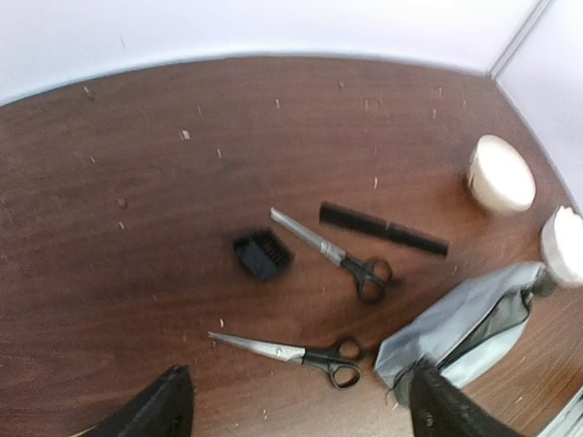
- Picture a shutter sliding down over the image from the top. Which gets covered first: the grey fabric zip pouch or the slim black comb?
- The slim black comb.
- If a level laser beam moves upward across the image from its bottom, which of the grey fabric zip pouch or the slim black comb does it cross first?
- The grey fabric zip pouch.
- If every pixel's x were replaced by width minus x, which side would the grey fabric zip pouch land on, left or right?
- Left.
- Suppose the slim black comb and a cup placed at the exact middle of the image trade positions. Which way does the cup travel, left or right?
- Right.
